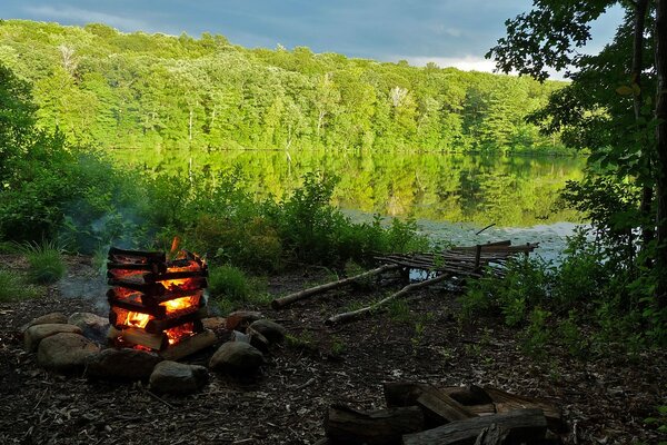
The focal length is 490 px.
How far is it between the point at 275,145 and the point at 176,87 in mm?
13862

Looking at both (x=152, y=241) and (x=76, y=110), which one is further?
(x=76, y=110)

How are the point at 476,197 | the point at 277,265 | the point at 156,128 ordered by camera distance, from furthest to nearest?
the point at 156,128, the point at 476,197, the point at 277,265

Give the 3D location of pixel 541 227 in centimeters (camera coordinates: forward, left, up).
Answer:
(1766, -754, -18)

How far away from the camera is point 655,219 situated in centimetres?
417

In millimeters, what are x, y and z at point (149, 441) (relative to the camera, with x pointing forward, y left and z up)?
(3463, 1305, -1549)

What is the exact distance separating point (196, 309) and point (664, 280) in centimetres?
422

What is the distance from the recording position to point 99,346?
4812mm

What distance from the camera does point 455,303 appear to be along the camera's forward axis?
796 centimetres

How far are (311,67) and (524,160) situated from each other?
35.4 meters

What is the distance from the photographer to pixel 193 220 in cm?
1096

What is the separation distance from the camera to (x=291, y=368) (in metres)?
4.79

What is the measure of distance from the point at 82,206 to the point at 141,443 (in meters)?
8.08

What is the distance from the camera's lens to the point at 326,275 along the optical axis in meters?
9.60

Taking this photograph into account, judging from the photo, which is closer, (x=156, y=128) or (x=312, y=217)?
(x=312, y=217)

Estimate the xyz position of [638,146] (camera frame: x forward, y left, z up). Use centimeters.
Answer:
(352, -220, 55)

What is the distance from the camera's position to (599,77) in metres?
8.14

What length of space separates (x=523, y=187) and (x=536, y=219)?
11.2m

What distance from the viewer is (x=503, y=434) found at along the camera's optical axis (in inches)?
111

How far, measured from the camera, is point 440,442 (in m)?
2.85

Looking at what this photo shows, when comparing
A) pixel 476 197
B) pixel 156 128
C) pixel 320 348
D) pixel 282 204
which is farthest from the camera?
pixel 156 128

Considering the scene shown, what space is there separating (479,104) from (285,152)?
36.1 meters

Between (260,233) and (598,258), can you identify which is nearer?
(598,258)
